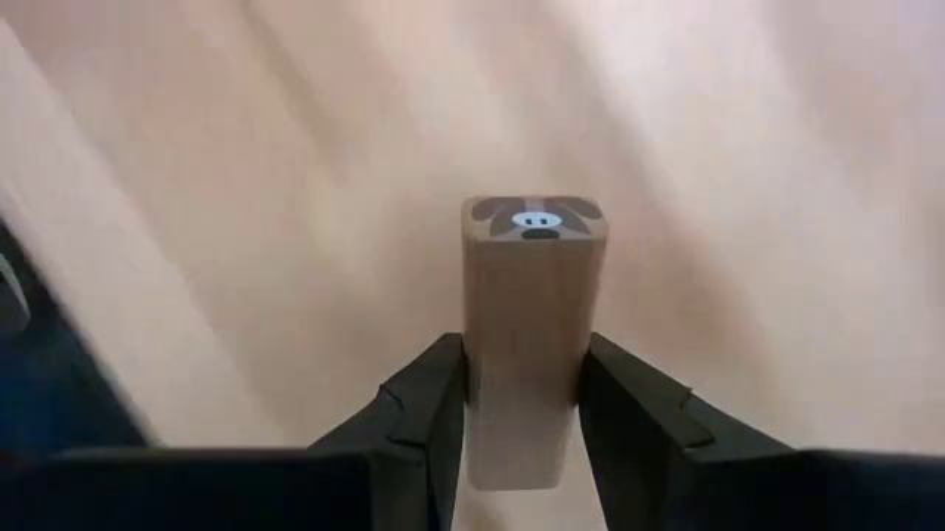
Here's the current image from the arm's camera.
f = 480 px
The plain tan wooden block near 533,236: how wide in m? No need to be exact.
0.02 metres
What is the distance between the camera and the plain tan wooden block near 533,236?
[A] 0.08 metres
[B] 0.04 metres
[C] 0.14 metres
[A]
